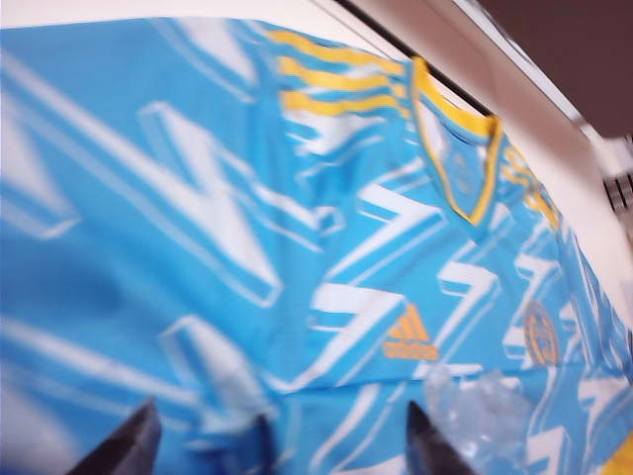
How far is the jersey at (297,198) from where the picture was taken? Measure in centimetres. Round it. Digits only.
23
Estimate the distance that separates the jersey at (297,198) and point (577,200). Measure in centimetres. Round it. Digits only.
54
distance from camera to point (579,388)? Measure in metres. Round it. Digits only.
0.44
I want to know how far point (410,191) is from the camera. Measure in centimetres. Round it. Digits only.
32
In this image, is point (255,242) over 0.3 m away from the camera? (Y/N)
N
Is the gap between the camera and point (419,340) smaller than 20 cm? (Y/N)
N
